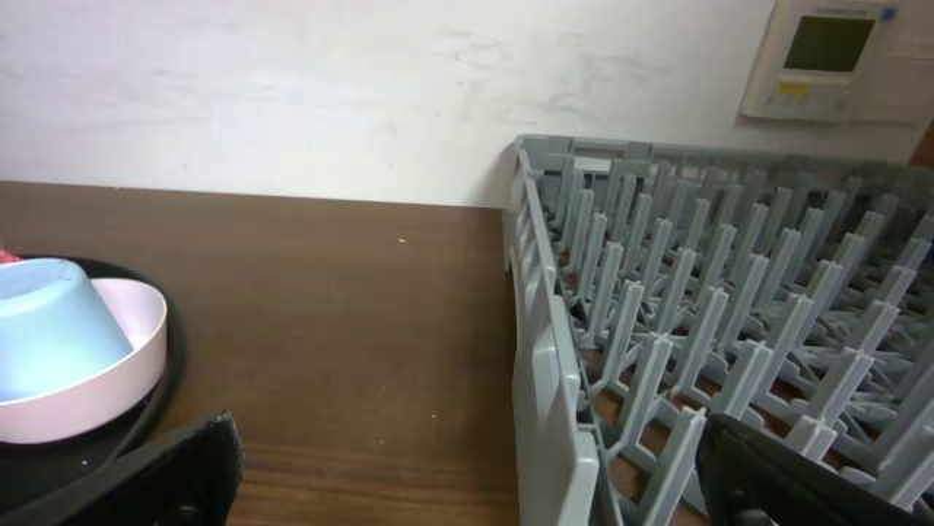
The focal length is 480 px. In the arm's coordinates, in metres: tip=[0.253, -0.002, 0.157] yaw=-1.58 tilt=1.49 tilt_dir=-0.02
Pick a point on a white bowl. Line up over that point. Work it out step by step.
White bowl: at (50, 417)
Going straight down, the gripper lands: below the image
Offset right in the image ≈ -0.222 m
Offset up in the image ≈ 0.118 m
Image right, in the arm's axes = (cos(yaw), sin(yaw)) = (cos(-1.58), sin(-1.58)) = (-0.009, -1.000)
Image up, in the arm's axes = (-sin(yaw), cos(yaw)) = (1.000, -0.009)
Move = offset right × image right + offset up × image up = -0.222 × (-0.009, -1.000) + 0.118 × (1.000, -0.009) = (0.120, 0.221) m
Goal = tip + move = (0.253, -0.002) + (0.120, 0.221) = (0.373, 0.219) m
Distance to move = √(0.120² + 0.221²) = 0.251 m
Already lined up (within 0.02 m)? 0.251 ≥ 0.02, so no
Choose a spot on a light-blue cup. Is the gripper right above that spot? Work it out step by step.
Light-blue cup: at (63, 338)
Going straight down, the gripper lands: below the image
Offset right in the image ≈ -0.221 m
Offset up in the image ≈ 0.143 m
Image right, in the arm's axes = (cos(yaw), sin(yaw)) = (cos(-1.58), sin(-1.58)) = (-0.009, -1.000)
Image up, in the arm's axes = (-sin(yaw), cos(yaw)) = (1.000, -0.009)
Move = offset right × image right + offset up × image up = -0.221 × (-0.009, -1.000) + 0.143 × (1.000, -0.009) = (0.145, 0.220) m
Goal = tip + move = (0.253, -0.002) + (0.145, 0.220) = (0.398, 0.218) m
Distance to move = √(0.145² + 0.220²) = 0.263 m
Lined up (within 0.02 m)? 0.263 ≥ 0.02, so no
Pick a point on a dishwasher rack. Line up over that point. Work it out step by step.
Dishwasher rack: at (750, 290)
Going straight down, the gripper lands: below the image
Offset right in the image ≈ 0.227 m
Offset up in the image ≈ 0.241 m
Image right, in the arm's axes = (cos(yaw), sin(yaw)) = (cos(-1.58), sin(-1.58)) = (-0.009, -1.000)
Image up, in the arm's axes = (-sin(yaw), cos(yaw)) = (1.000, -0.009)
Move = offset right × image right + offset up × image up = 0.227 × (-0.009, -1.000) + 0.241 × (1.000, -0.009) = (0.239, -0.229) m
Goal = tip + move = (0.253, -0.002) + (0.239, -0.229) = (0.492, -0.231) m
Distance to move = √(0.239² + (-0.229)²) = 0.331 m
Already lined up (within 0.02 m)? 0.331 ≥ 0.02, so no
